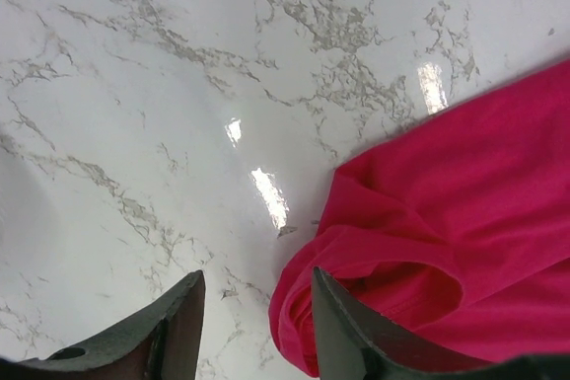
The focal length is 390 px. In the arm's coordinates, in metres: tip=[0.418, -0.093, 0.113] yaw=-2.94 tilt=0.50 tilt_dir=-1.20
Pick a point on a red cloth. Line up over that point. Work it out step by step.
Red cloth: at (444, 231)
Going straight down, the gripper lands at: (272, 199)
Gap right in the image ≈ 0.103 m
Gap up in the image ≈ -0.015 m
Image right, in the arm's axes = (cos(yaw), sin(yaw)) = (cos(-2.94), sin(-2.94)) = (-0.980, -0.200)
Image up, in the arm's axes = (-sin(yaw), cos(yaw)) = (0.200, -0.980)
Move = gap right · image right + gap up · image up = 0.103 · (-0.980, -0.200) + (-0.015) · (0.200, -0.980) = (-0.104, -0.006) m
New position = tip + move = (0.418, -0.093) + (-0.104, -0.006) = (0.314, -0.099) m
Length of the move = √((-0.104)² + (-0.006)²) = 0.104 m
Lined up before moving (within 0.02 m)? 0.104 ≥ 0.02, so no
